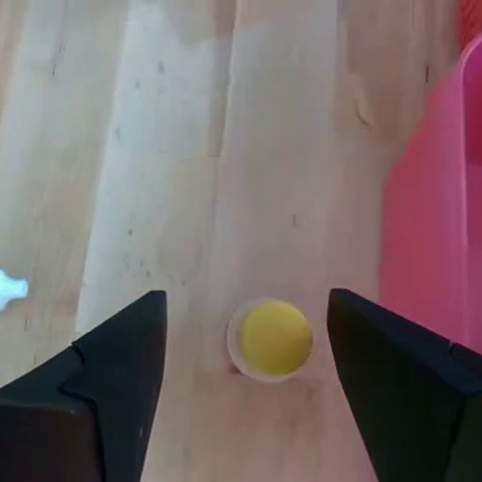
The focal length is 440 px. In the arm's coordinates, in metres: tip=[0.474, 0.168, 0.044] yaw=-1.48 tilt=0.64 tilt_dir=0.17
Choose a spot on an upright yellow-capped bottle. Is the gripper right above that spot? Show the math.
Upright yellow-capped bottle: at (272, 338)
Spot straight below the gripper: (258, 312)
Offset right in the image ≈ 0.002 m
Offset up in the image ≈ -0.007 m
Image right, in the arm's axes = (cos(yaw), sin(yaw)) = (cos(-1.48), sin(-1.48)) = (0.091, -0.996)
Image up, in the arm's axes = (-sin(yaw), cos(yaw)) = (0.996, 0.091)
Move = offset right · image right + offset up · image up = 0.002 · (0.091, -0.996) + (-0.007) · (0.996, 0.091) = (-0.007, -0.003) m
New position = tip + move = (0.474, 0.168) + (-0.007, -0.003) = (0.467, 0.165) m
Distance to move = √((-0.007)² + (-0.003)²) = 0.008 m
Lined up (within 0.02 m)? 0.008 < 0.02, so yes
